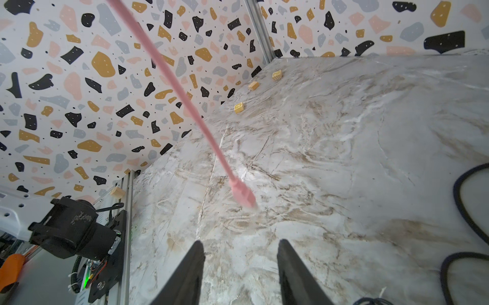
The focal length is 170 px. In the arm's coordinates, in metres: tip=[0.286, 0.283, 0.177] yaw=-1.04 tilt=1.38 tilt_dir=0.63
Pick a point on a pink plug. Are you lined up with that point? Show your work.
Pink plug: at (242, 193)
Going straight down, the gripper lands: below the picture
Gap right in the picture ≈ -0.068 m
Gap up in the picture ≈ 0.166 m
Picture right, in the arm's axes = (cos(yaw), sin(yaw)) = (cos(-1.04), sin(-1.04)) = (0.506, -0.862)
Picture up, in the arm's axes = (-sin(yaw), cos(yaw)) = (0.862, 0.506)
Move = gap right × picture right + gap up × picture up = -0.068 × (0.506, -0.862) + 0.166 × (0.862, 0.506) = (0.109, 0.143) m
Target = tip + move = (0.286, 0.283) + (0.109, 0.143) = (0.395, 0.426) m
Length of the move = √(0.109² + 0.143²) = 0.180 m
Lined up (within 0.02 m)? 0.180 ≥ 0.02, so no
